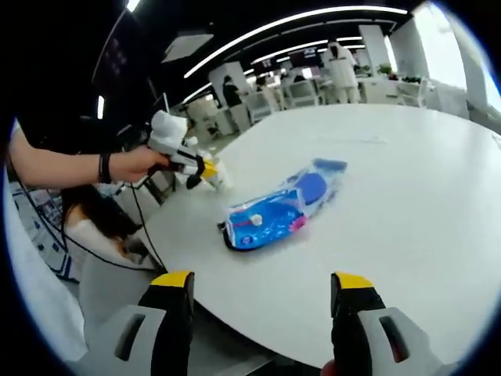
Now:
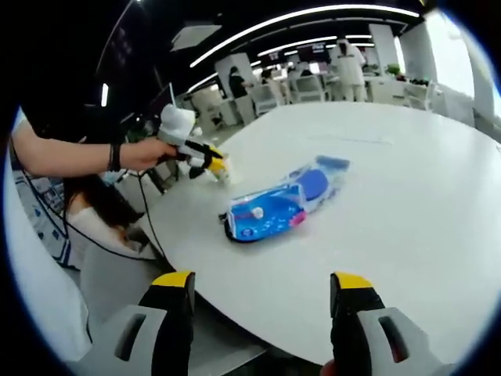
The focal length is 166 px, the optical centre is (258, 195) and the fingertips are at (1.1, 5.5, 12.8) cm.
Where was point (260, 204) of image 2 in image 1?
[258, 211]
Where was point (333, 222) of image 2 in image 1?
[333, 225]
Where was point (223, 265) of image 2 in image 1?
[223, 274]
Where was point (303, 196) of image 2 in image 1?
[302, 200]
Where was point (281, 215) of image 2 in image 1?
[280, 220]
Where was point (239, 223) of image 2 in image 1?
[238, 231]
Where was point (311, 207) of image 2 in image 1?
[311, 211]
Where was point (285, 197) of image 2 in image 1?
[284, 203]
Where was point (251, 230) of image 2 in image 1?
[251, 238]
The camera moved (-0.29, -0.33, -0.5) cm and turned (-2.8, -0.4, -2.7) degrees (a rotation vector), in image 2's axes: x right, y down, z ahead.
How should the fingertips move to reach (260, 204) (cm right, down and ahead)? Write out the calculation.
Match in image 1: (258, 211)
Lens distortion: small
With the camera's turn undone = (258, 211) rotated by (2.8, 0.4, 2.7) degrees = (259, 203)
Disparity in x = 259 − 260 = -1 px, too small to triangulate
Depth ≈ 29.6 cm
Right of the camera = (x − centre x) × depth / focal length = (260 − 258) × 29.6 / 166 = 0.4 cm
Down from the camera = (y − centre y) × depth / focal length = (204 − 195) × 29.6 / 166 = 1.6 cm
From the fingertips = (right, down, depth) − fingertips = (0.4, 1.6, 29.6) − (1.1, 5.5, 12.8) = (-0.7, -3.9, 16.8) cm
Is that point where the fingertips would close? no
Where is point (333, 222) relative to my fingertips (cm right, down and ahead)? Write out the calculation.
Match in image 1: (333, 225)
Lens distortion: small
With the camera's turn undone = (333, 225) rotated by (2.8, 0.4, 2.7) degrees = (332, 220)
Disparity in y = 220 − 222 = -2 px, too small to triangulate
Depth ≈ 27.0 cm
Right of the camera ≈ 13.2 cm
Down from the camera ≈ 4.8 cm
From the fingertips = (right, down, depth) − fingertips = (13.2, 4.8, 27.0) − (1.1, 5.5, 12.8) = (12.1, -0.7, 14.2) cm
Is that point where the fingertips would close? no
